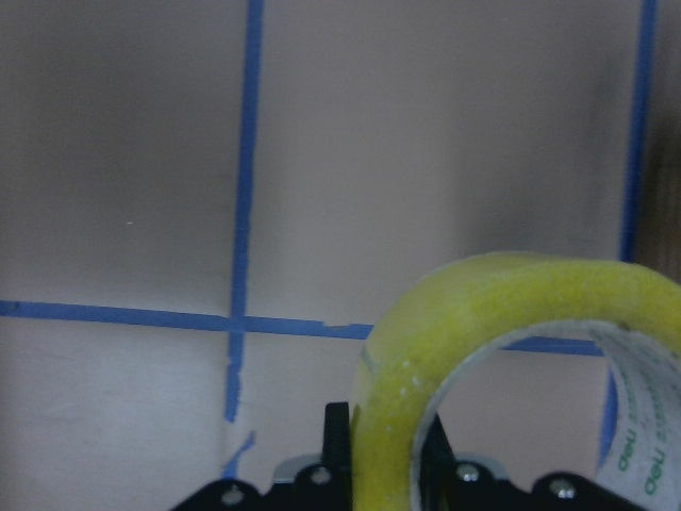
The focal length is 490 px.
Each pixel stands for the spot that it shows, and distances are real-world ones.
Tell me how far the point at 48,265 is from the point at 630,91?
37.6cm

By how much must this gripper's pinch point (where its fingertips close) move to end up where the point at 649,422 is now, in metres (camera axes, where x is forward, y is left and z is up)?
(0.009, -0.094, 0.001)

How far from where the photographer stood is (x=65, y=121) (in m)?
0.299

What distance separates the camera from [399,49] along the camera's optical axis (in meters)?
0.300

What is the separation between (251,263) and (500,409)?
0.184 m

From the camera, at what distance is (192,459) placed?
315 millimetres

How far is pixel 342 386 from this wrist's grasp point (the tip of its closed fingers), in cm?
15.5

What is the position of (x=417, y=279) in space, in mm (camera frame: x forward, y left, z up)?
(310, -47, -14)

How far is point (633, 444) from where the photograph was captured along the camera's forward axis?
174mm

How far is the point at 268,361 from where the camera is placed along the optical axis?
31.1 cm

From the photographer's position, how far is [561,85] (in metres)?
0.304

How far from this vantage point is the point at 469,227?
309mm

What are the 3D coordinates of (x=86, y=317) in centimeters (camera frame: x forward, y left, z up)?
(30.7, 15.9, -3.8)

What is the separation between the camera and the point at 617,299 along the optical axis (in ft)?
0.412

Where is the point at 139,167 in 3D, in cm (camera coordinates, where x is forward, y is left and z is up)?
(30.2, 12.4, 5.5)

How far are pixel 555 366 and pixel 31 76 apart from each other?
1.218ft

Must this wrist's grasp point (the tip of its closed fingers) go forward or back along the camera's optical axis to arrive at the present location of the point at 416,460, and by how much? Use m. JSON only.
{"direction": "back", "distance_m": 0.032}

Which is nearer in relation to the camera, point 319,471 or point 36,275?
point 319,471

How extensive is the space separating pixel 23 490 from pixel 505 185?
36.2cm

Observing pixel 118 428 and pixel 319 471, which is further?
pixel 118 428

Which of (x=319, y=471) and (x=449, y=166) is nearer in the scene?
(x=319, y=471)

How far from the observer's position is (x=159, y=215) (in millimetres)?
304

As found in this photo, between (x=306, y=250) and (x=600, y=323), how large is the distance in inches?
7.97

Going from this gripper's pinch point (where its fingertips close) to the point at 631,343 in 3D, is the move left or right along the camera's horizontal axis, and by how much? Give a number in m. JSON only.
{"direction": "right", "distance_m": 0.071}

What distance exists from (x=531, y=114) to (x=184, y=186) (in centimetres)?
21.8
